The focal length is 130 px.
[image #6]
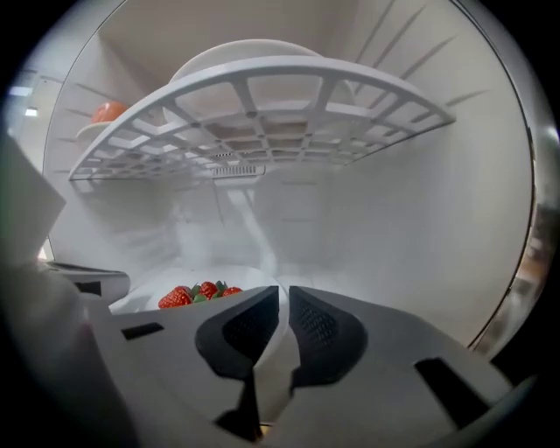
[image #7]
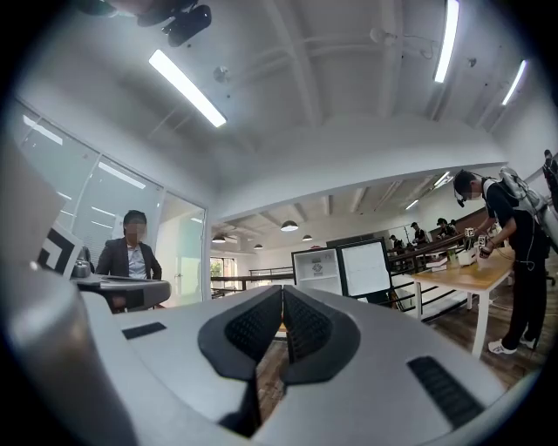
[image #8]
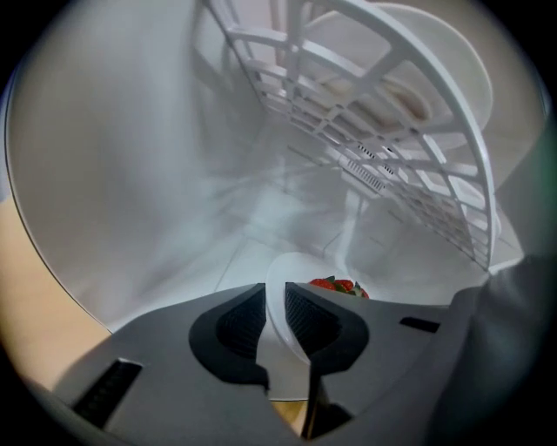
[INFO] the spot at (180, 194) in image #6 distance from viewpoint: 8.2 in.
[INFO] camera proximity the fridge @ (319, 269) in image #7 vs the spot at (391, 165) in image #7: The fridge @ (319, 269) in image #7.
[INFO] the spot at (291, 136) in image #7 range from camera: 96.4 in.
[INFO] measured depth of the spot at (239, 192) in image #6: 8.2 in.
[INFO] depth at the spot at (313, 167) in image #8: 7.2 in.
